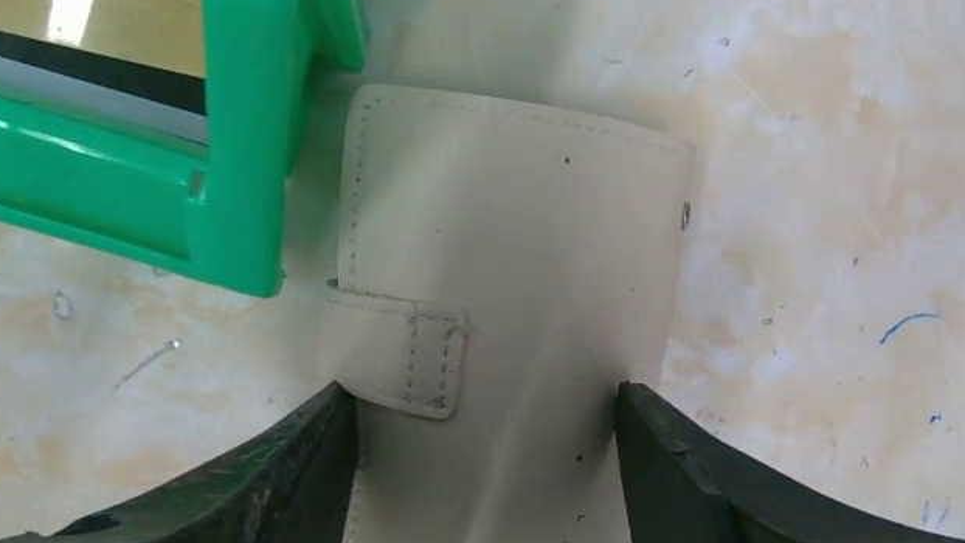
### If the photo were rotated a quarter turn counterclockwise, would the green bin at [239, 126] end up nearer the top or bottom?
bottom

### Pushing the green bin at [239, 126] from its right side in the image, would it travel toward the middle or the edge of the photo?
the edge

